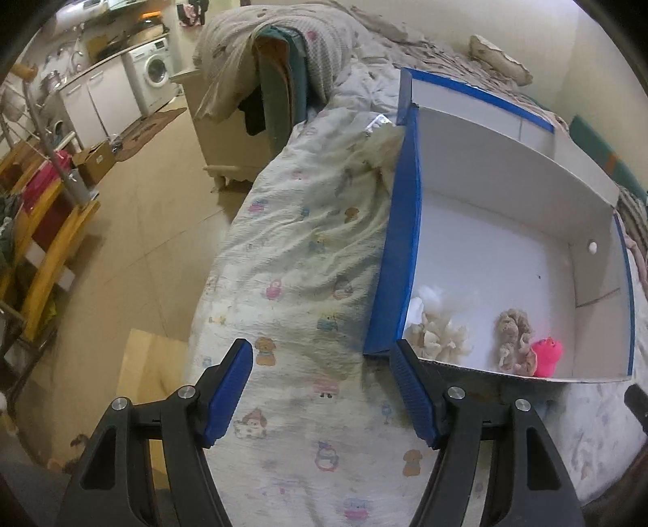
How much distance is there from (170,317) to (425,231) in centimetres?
82.0

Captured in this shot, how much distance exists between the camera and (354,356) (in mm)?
222

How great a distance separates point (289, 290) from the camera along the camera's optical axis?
253mm

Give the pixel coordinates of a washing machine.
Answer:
(156, 73)

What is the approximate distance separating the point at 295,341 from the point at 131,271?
3.231 ft

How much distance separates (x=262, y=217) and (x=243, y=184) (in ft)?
2.80

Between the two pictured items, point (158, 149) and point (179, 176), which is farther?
point (158, 149)

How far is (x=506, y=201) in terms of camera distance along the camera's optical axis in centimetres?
25.3

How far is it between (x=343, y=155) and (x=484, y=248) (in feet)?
0.81

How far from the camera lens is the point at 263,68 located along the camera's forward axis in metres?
0.34

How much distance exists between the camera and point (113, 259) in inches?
33.69

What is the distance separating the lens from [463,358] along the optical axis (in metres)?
0.22

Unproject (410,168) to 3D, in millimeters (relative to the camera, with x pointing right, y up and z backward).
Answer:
(71, 86, -178)

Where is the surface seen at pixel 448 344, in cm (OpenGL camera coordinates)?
(11.9, -6.4, -20.6)

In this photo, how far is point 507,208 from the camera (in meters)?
0.26

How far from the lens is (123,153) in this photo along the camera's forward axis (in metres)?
1.34

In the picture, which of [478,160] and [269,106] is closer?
[478,160]
